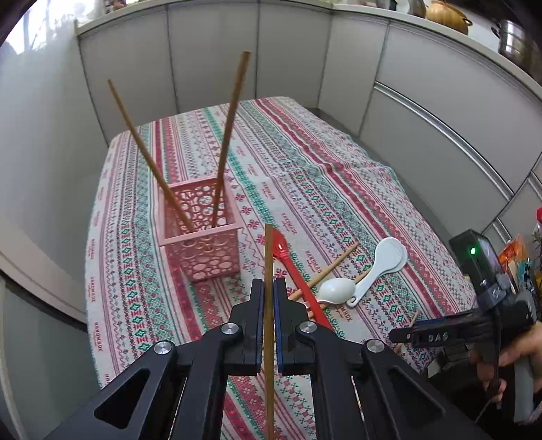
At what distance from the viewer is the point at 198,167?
1.324 feet

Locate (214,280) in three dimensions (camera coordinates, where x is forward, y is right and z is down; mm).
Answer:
(260, -71, 76)

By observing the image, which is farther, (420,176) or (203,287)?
(420,176)

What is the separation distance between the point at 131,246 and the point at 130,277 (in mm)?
51

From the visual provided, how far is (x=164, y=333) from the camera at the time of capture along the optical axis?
0.687 ft

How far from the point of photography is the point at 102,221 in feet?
0.992

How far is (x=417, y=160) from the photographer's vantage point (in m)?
0.716

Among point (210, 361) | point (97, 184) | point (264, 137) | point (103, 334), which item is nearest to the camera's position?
point (210, 361)

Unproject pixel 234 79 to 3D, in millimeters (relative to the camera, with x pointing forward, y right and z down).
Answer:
(894, -177, -693)

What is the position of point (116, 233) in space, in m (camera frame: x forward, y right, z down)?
(0.287, -0.249, 0.018)

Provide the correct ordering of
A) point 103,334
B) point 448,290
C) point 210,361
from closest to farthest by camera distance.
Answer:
point 210,361
point 103,334
point 448,290

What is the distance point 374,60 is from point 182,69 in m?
0.854

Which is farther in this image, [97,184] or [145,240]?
[97,184]

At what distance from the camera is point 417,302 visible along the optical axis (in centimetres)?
25.3

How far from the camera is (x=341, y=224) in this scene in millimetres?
332

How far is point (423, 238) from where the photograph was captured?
0.328 metres

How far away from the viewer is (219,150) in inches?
17.48

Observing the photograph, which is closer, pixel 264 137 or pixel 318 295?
pixel 318 295

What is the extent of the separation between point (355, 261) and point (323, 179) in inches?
6.62

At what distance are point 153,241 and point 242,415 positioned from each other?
259mm

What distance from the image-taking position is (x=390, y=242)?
12.06 inches

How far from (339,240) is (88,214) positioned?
777mm
